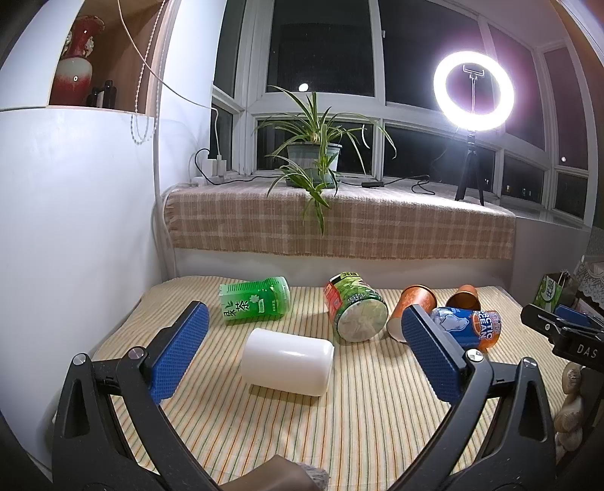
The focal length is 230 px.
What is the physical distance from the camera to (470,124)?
47.4 centimetres

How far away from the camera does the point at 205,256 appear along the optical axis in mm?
522

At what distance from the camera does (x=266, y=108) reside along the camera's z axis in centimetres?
107.0

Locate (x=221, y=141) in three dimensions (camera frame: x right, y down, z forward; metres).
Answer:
(-0.401, -0.484, 1.020)

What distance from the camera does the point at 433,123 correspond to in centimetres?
105.9

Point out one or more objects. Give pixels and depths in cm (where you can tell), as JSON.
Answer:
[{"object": "white cup", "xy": [288, 362], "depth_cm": 22.0}, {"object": "green-and-red cup", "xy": [356, 312], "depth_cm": 30.7}, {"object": "blue ARCTIC OCEAN cup", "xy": [468, 327], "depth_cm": 26.7}, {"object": "white wall", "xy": [76, 234]}, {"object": "green cup", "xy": [255, 305], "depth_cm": 36.0}, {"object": "potted plant", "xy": [313, 159]}]

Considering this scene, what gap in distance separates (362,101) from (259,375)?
4.120 feet

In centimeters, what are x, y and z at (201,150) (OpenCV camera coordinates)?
(-31.1, -27.4, 62.9)

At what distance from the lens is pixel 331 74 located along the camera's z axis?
3.344 ft

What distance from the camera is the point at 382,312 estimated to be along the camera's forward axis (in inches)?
12.42

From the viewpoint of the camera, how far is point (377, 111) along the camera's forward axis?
105.5cm

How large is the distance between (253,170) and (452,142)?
1191 millimetres

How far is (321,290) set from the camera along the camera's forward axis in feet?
1.593

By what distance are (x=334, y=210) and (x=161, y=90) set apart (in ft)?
1.679

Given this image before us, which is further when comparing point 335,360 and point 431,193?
point 431,193

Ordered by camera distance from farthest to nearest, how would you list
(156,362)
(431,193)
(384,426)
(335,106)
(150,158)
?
(335,106), (431,193), (150,158), (384,426), (156,362)

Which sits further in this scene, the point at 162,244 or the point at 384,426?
the point at 162,244

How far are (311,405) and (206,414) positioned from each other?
0.407 feet
